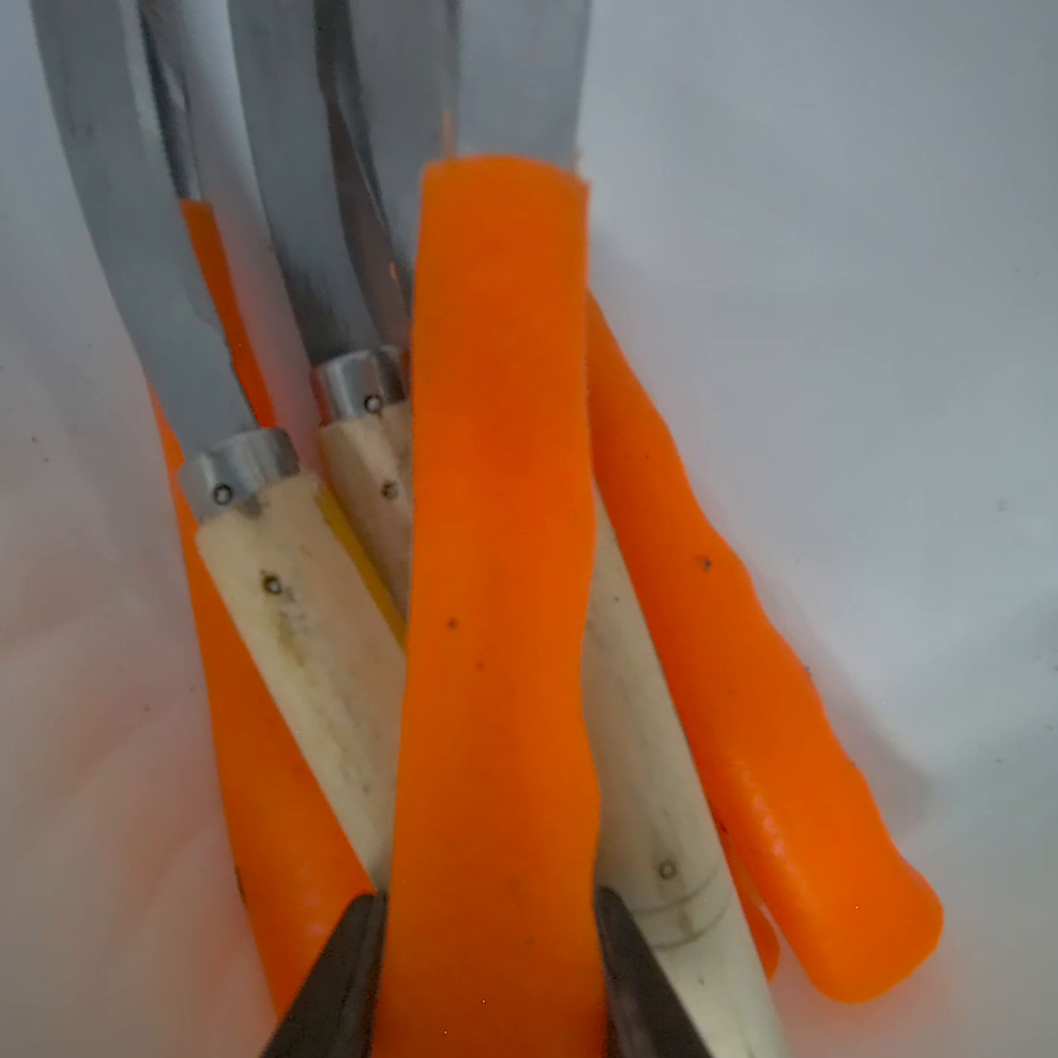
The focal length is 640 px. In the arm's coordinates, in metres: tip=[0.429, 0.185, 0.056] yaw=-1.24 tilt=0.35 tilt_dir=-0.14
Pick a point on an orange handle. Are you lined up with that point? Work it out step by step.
Orange handle: pixel (855, 910)
Where the gripper would land: (487, 927)
Gap right in the image ≈ 0.077 m
Gap up in the image ≈ -0.017 m (measured parallel to the ground, though from here the point appears above the landing spot)
Image right, in the arm's axes = (cos(yaw), sin(yaw)) = (cos(-1.24), sin(-1.24)) = (0.325, -0.946)
Image up, in the arm's axes = (-sin(yaw), cos(yaw)) = (0.946, 0.325)
Move = gap right * image right + gap up * image up = 0.077 * (0.325, -0.946) + (-0.017) * (0.946, 0.325) = (0.009, -0.078) m
New position = tip + move = (0.429, 0.185) + (0.009, -0.078) = (0.438, 0.107) m
Distance to move = sqrt(0.009^2 + (-0.078)^2) = 0.079 m
Lined up (within 0.02 m)? 0.079 >= 0.02, so no
